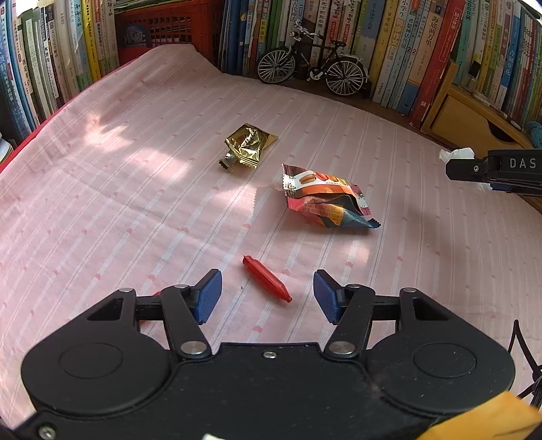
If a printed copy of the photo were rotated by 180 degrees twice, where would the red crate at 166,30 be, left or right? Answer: left
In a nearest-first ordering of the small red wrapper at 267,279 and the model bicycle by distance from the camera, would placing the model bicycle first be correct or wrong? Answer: wrong
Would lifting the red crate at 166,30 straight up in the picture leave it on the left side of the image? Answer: yes
